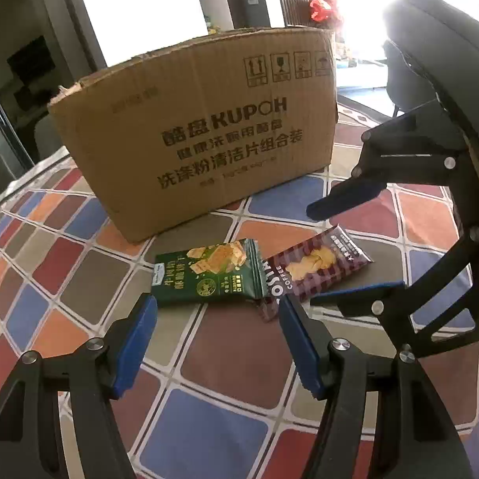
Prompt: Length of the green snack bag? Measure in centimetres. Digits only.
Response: 8.4

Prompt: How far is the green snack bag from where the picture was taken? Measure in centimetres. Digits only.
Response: 17.2

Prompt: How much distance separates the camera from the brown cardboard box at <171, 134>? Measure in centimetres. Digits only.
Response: 16.1

